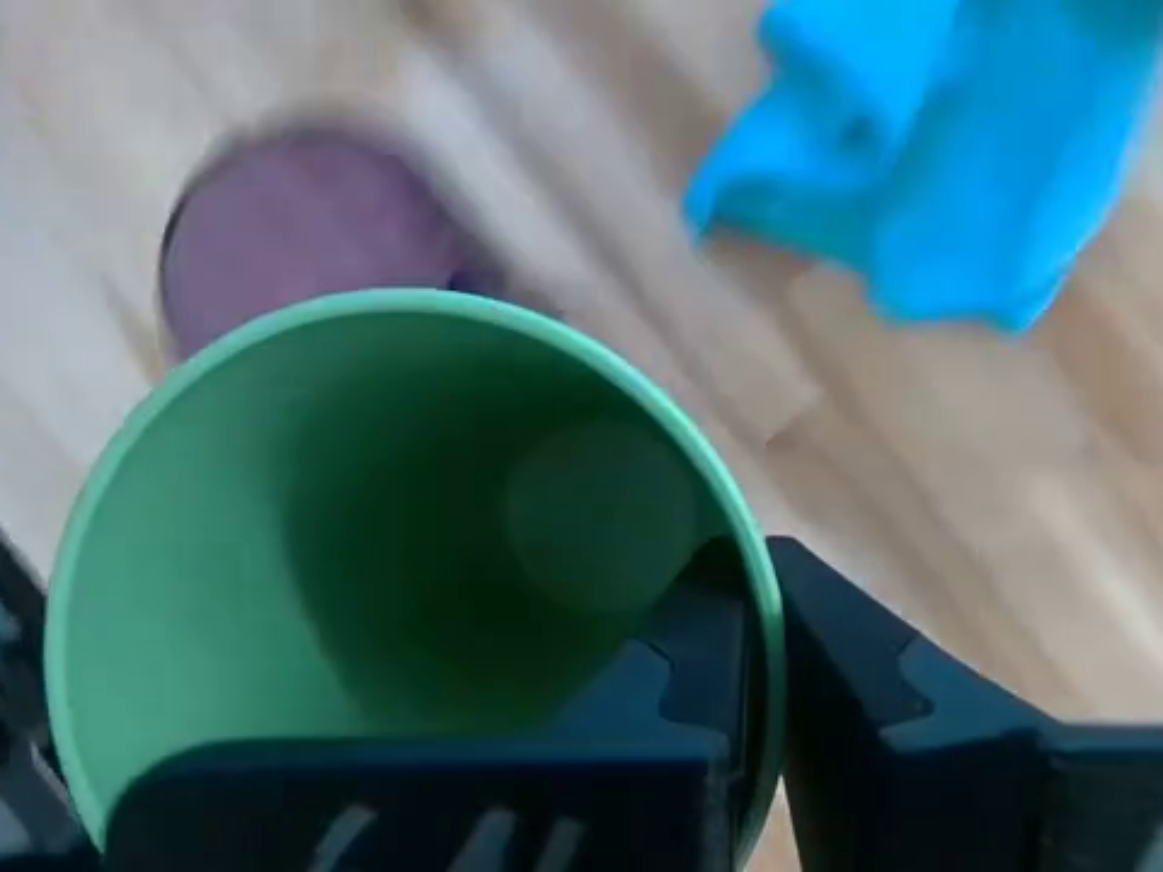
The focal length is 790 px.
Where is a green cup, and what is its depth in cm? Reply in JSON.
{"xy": [403, 505], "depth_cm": 14.9}
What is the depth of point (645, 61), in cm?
36.6
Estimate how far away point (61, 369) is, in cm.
39.7
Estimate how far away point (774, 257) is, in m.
0.369
